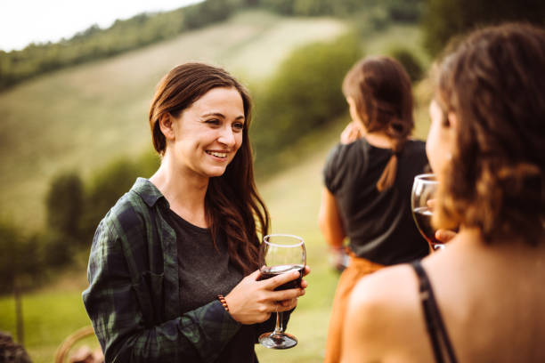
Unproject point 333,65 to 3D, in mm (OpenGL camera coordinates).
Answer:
(1422, 2710, -9117)

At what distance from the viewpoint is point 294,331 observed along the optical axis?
196 inches

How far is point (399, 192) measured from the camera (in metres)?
2.48

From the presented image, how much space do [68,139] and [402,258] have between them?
20.8 feet

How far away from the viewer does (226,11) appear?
8336 mm

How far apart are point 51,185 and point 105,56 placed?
2.54 meters

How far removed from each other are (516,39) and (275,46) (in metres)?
8.34

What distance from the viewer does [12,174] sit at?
6.11 m

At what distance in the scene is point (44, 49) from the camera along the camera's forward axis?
6547mm

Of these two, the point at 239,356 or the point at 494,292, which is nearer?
the point at 494,292

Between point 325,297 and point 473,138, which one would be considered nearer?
point 473,138

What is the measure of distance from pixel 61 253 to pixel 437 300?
6.85 meters

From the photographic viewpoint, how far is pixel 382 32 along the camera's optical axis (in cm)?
917

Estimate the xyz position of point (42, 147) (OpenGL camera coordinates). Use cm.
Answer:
(-387, 58, -658)

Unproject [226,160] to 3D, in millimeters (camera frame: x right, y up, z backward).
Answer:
(-213, 97, -1818)

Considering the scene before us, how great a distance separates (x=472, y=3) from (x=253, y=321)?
8744 millimetres

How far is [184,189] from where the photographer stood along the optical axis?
1813 mm

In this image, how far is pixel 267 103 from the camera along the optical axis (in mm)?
8859

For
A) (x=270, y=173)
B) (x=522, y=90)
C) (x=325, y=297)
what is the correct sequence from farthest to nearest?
(x=270, y=173) > (x=325, y=297) > (x=522, y=90)

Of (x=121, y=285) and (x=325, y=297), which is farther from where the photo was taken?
(x=325, y=297)

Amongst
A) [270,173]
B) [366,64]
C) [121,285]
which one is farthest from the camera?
[270,173]

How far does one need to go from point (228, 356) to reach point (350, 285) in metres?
1.10

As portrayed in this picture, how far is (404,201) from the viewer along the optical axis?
2.47m
